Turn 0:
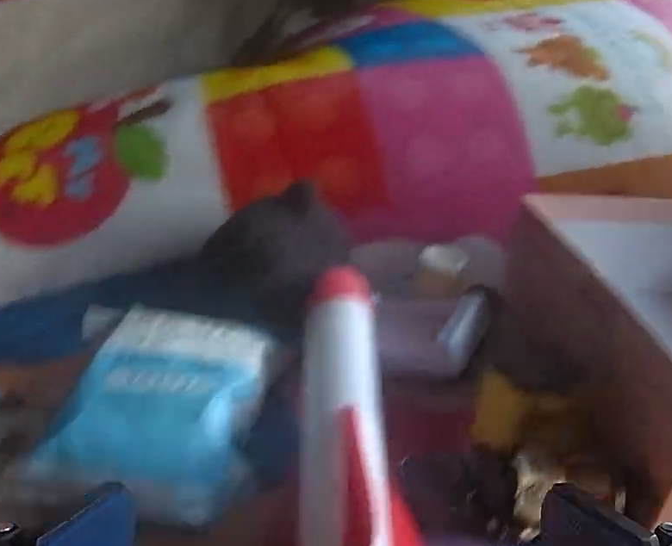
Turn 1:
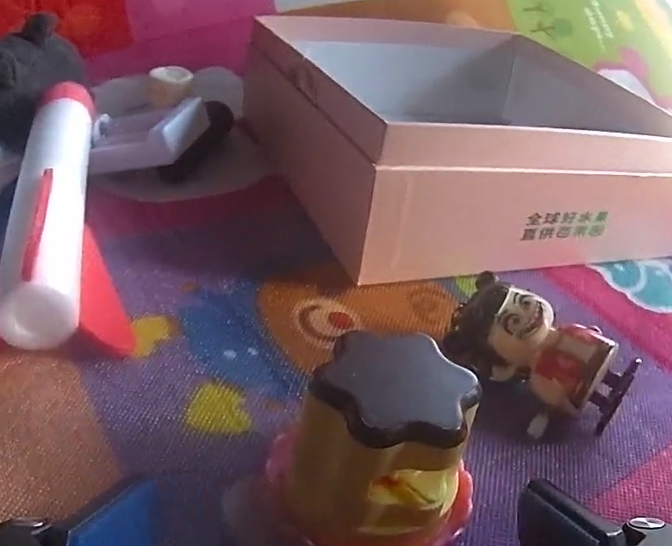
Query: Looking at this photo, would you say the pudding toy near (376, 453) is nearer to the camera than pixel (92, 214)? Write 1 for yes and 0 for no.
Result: 1
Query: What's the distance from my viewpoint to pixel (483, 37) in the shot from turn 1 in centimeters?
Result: approx. 42.6 centimeters
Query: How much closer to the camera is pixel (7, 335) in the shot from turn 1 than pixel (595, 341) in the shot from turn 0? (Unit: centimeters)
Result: 7.9 centimeters
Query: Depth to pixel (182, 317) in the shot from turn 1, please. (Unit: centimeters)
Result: approx. 22.6 centimeters
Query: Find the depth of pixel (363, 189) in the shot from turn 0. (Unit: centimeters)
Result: approx. 39.7 centimeters
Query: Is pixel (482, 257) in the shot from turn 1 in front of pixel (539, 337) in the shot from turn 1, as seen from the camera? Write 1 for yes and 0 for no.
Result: 0
